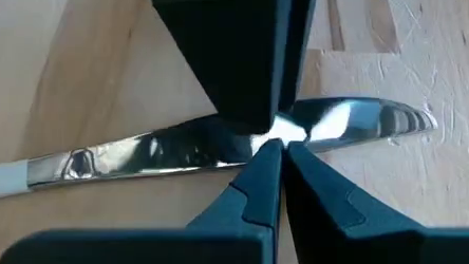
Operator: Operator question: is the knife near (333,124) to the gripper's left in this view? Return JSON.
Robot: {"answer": false}
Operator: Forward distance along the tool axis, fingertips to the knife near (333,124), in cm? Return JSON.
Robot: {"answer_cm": 1.1}
